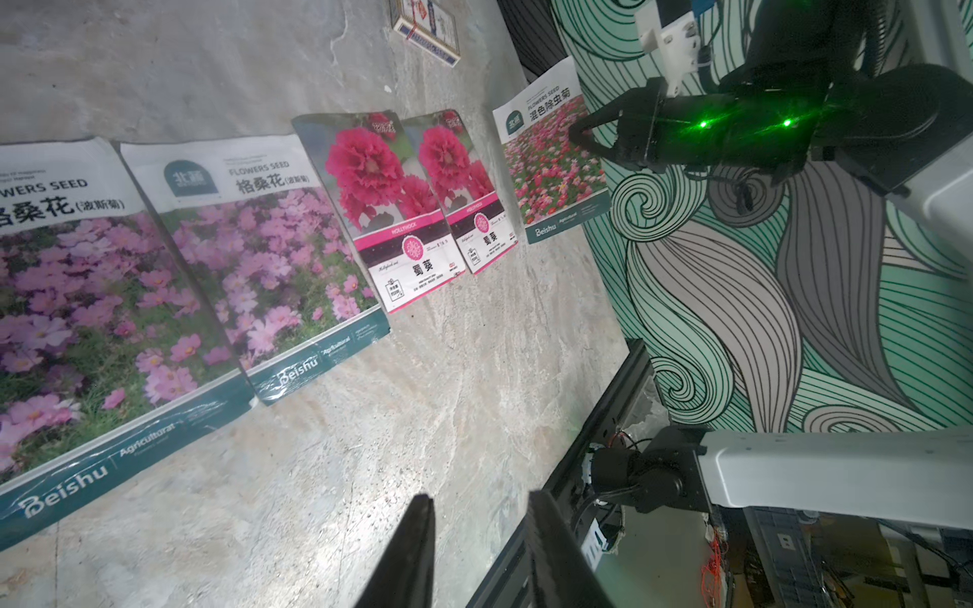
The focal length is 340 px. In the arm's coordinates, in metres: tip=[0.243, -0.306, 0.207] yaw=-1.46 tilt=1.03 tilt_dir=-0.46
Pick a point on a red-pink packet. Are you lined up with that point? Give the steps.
Red-pink packet: at (553, 163)
Spot straight below the gripper: (288, 465)
Error right in the image: about 0.232 m
Error up in the image: about 0.320 m
Image right, in the arm's axes = (cos(yaw), sin(yaw)) = (cos(-1.46), sin(-1.46)) = (0.111, -0.994)
Image up, in the arm's axes = (-sin(yaw), cos(yaw)) = (0.994, 0.111)
Move = error right * image right + error up * image up = 0.232 * (0.111, -0.994) + 0.320 * (0.994, 0.111) = (0.344, -0.195) m
Goal = tip + move = (0.243, -0.306) + (0.344, -0.195) = (0.587, -0.501) m
Distance to move = sqrt(0.344^2 + (-0.195)^2) = 0.395 m
Lined up (within 0.02 m)? 0.395 >= 0.02, so no
